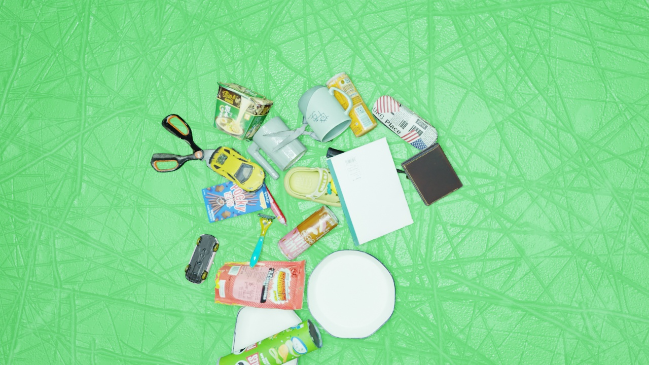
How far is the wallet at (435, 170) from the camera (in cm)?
104.5
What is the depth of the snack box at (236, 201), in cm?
111.0
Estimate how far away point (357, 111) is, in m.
1.037
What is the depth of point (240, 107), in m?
1.027
